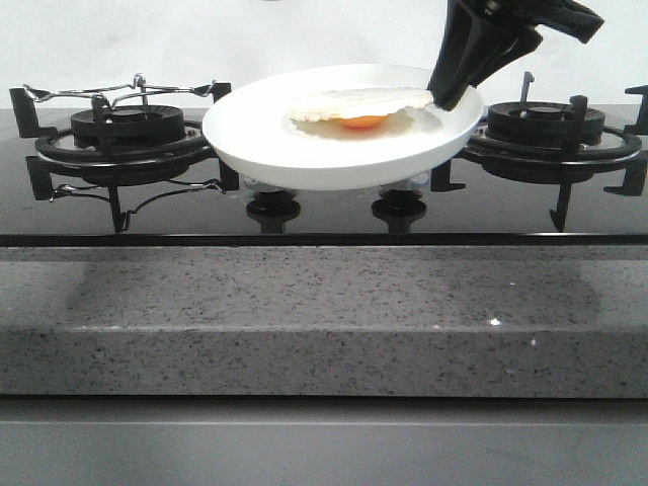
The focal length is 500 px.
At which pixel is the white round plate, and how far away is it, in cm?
(248, 119), 37.8 cm
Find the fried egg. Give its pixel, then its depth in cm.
(356, 108), 30.3 cm
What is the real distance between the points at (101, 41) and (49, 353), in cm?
66.5
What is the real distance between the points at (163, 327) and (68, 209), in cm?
73.4
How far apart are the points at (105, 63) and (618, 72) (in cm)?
78.5
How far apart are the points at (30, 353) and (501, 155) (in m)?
0.400
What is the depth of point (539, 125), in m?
0.466
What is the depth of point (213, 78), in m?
0.773
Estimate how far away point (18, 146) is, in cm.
81.9
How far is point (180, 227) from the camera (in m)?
0.864
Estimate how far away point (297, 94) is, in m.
0.409
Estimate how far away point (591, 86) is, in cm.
76.5
